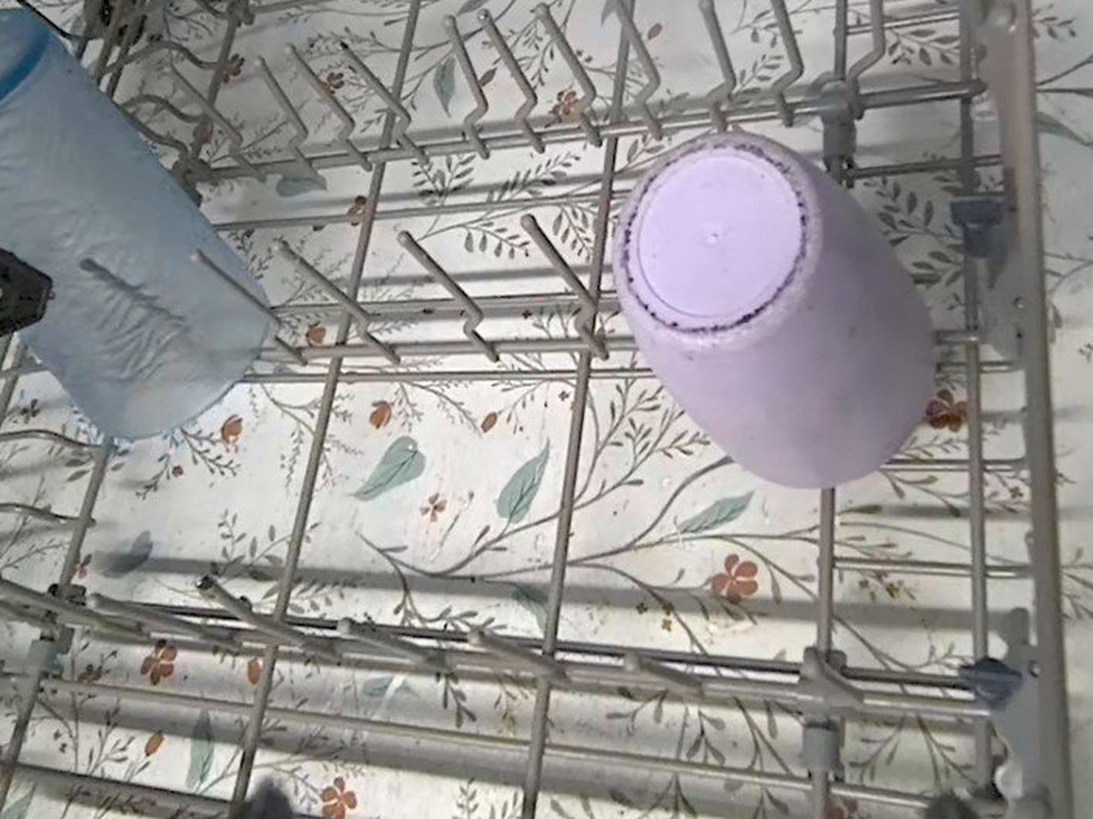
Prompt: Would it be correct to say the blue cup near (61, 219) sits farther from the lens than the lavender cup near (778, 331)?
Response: yes

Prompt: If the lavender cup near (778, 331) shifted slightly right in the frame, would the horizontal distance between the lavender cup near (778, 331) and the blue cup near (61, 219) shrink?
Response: no

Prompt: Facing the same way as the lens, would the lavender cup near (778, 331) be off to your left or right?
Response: right

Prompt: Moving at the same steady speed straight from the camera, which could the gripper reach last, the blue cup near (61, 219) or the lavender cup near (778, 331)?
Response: the blue cup

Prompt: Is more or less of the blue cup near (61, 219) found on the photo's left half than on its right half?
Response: more

